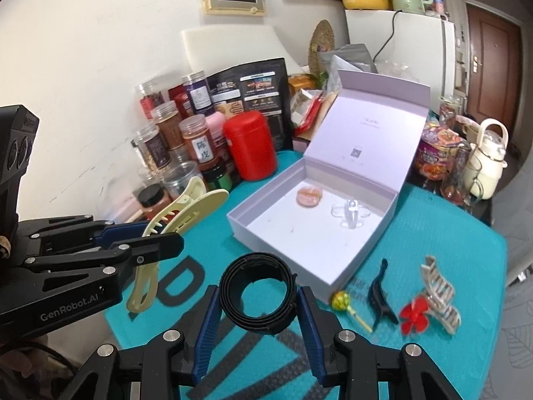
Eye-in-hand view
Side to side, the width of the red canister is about 4 inches.
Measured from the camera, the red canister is 18 inches away.
